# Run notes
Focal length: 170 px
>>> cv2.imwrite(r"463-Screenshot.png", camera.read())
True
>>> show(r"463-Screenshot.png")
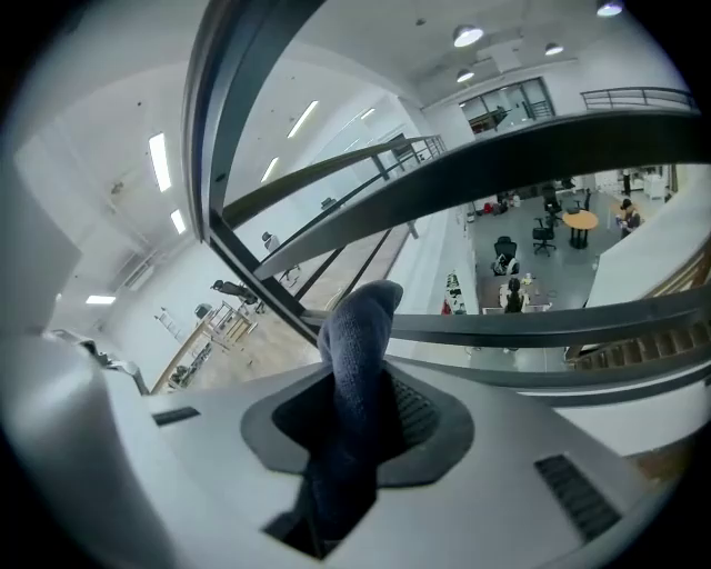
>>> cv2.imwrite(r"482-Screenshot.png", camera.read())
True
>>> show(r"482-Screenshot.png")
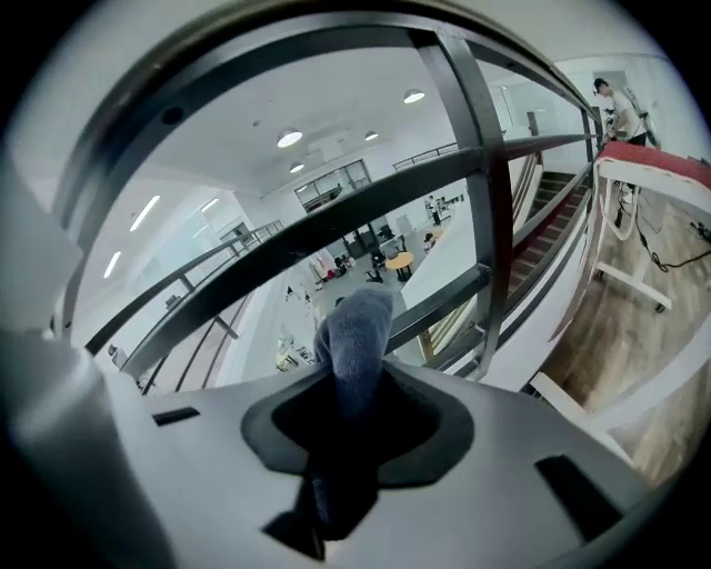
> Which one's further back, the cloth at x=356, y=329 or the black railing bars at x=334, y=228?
black railing bars
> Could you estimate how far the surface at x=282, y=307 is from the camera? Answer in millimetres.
2552
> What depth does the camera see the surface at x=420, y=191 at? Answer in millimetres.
182
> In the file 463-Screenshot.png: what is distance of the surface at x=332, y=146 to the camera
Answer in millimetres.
4416
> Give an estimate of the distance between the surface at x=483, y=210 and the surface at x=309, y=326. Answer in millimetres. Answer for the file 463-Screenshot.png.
8434
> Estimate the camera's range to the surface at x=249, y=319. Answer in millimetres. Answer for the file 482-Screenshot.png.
1782
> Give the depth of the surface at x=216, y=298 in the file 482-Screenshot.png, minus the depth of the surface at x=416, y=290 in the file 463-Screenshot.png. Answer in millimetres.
-908
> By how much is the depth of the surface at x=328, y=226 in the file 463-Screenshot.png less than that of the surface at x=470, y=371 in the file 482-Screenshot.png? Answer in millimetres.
269
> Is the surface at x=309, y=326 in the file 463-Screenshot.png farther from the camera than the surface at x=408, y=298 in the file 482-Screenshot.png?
no
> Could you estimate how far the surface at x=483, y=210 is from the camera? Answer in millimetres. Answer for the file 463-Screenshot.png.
5942
